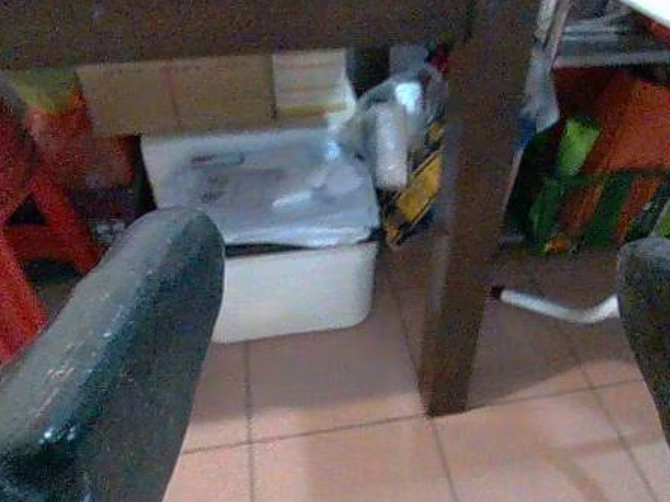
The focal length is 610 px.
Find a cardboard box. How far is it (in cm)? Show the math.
Position in the image: (210, 92)
Edges: (86, 100), (272, 90)
Apparent size = sqrt((272 - 86)**2 + (100 - 90)**2) = 186 px
True size ~ 30.5 cm
Depth = focal length * true size / apparent size = 610 * 30.5 / 186 = 100.0 cm
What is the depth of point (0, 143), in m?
0.760
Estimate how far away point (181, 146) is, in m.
1.057
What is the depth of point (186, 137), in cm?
106.1
